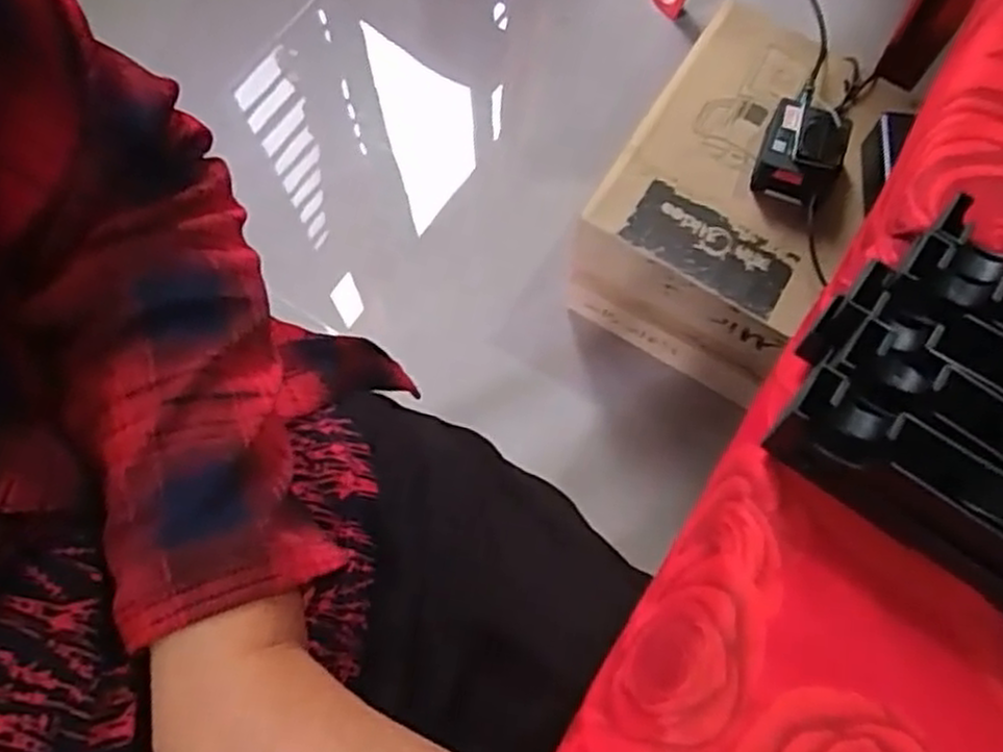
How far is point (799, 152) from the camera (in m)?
0.763
